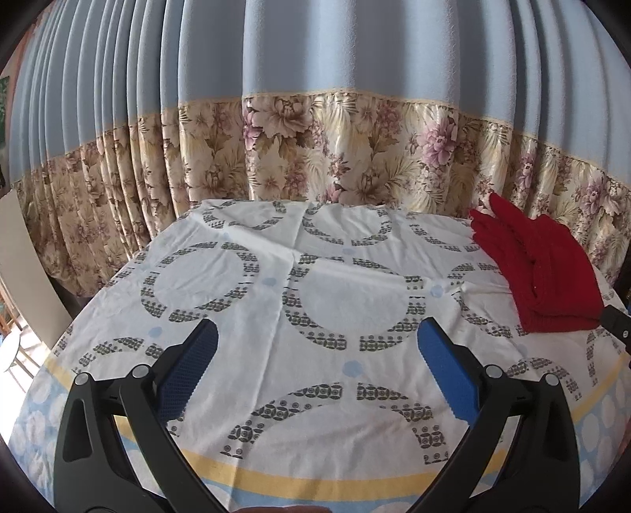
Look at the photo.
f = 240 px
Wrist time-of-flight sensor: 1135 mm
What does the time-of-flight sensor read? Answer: The time-of-flight sensor reads 1135 mm.
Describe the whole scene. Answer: A surface is covered by a white cloth with grey patterned rings and a yellow and blue border, and a folded red cloth lies on its right side. Behind it hangs a light blue curtain with a floral lower section. Two black gripper jaws with blue pads reach in from the bottom of the view.
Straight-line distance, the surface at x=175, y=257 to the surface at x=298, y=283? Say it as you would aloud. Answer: twenty-one centimetres
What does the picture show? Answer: A robot gripper's view of a red cloth lying on a patterned tablecloth in front of a blue and floral curtain.
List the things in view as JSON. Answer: ["red cloth", "patterned tablecloth", "blue curtain with floral lower section", "black gripper jaws with blue pads"]
